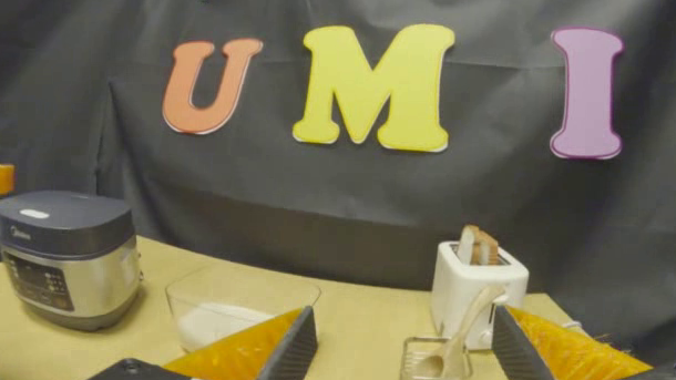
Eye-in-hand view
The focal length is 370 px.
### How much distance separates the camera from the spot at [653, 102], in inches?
19.8 inches

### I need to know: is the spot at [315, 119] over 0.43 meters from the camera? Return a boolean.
True

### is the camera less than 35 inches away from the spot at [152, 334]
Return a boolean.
True

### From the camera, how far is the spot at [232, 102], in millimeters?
904 millimeters

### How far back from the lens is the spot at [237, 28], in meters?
0.927 meters

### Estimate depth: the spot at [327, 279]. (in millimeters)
829 millimeters

